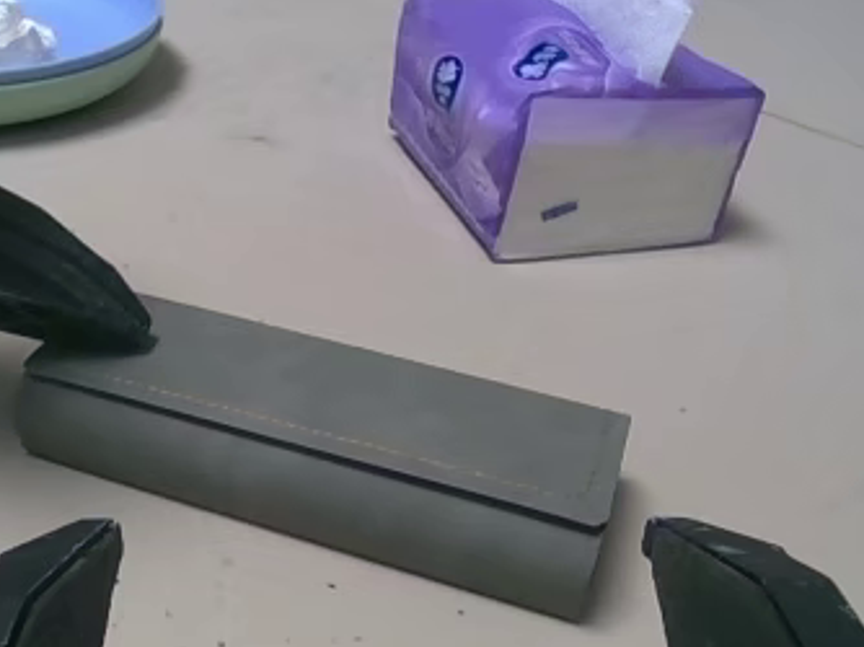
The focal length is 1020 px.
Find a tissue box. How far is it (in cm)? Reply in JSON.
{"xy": [562, 159], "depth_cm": 35.2}
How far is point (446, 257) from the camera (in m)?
0.37
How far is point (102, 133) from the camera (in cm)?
44.4
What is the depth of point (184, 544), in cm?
25.2
